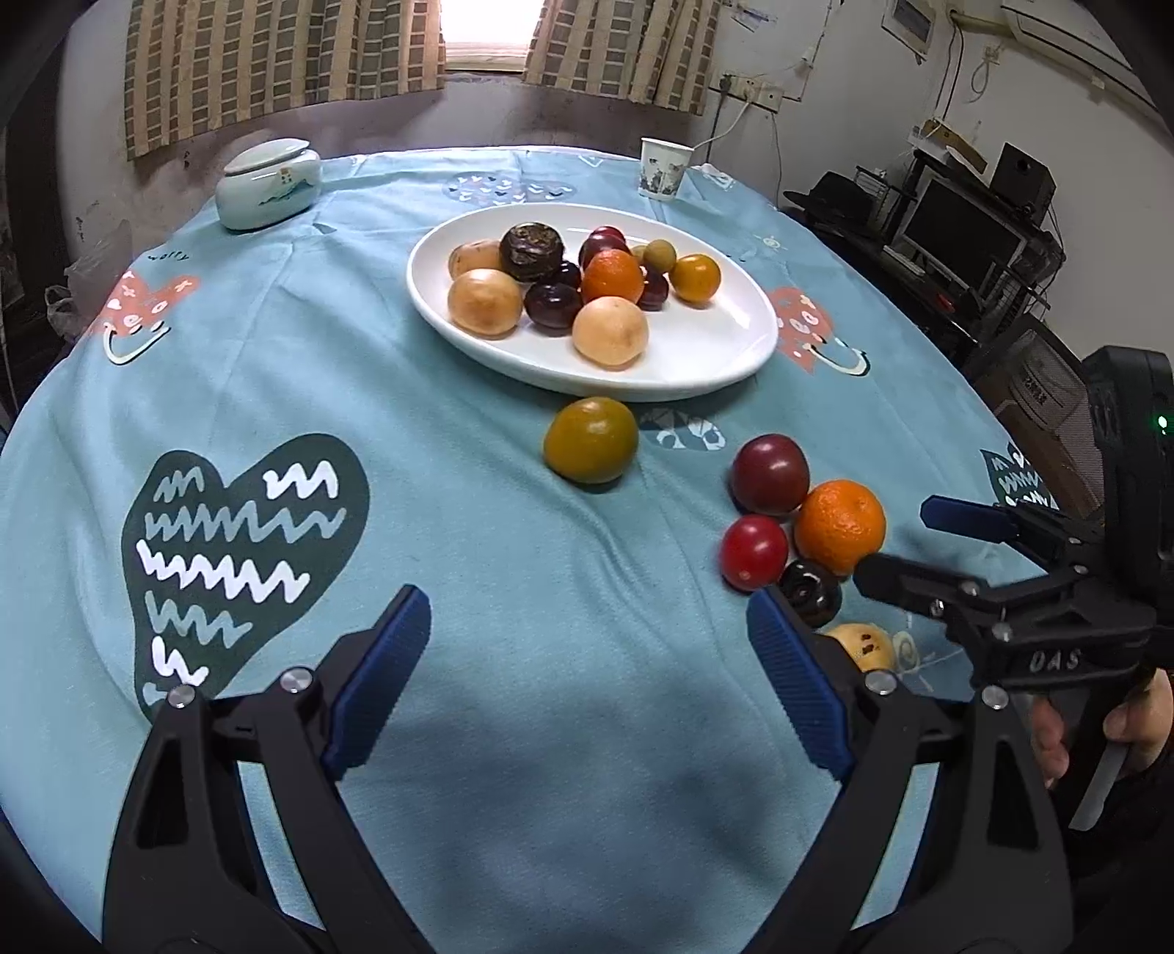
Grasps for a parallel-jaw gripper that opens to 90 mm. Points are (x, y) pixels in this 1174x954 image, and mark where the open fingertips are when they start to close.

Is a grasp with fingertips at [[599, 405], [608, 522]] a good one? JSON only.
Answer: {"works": false, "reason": "blocked"}

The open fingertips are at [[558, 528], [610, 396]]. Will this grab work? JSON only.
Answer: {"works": false, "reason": "blocked"}

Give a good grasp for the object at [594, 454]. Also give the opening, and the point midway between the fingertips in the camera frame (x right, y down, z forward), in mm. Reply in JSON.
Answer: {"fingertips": [[493, 456], [674, 451]], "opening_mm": 86, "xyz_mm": [1, -6, 206]}

